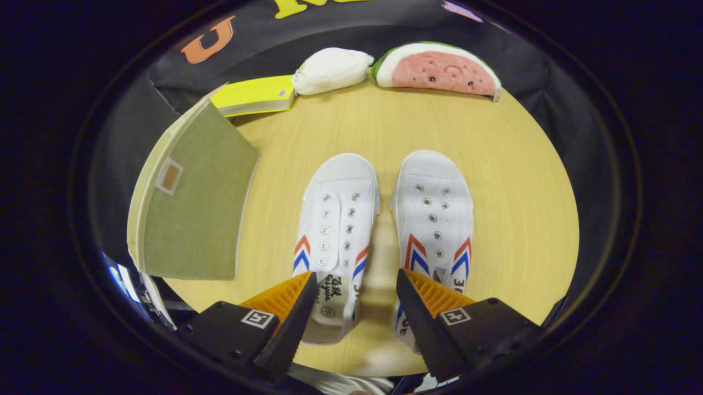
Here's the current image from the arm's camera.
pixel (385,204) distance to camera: 20.7 cm
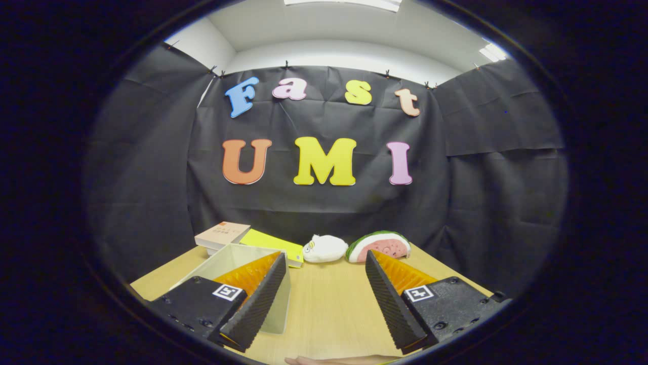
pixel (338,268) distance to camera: 40.0 cm
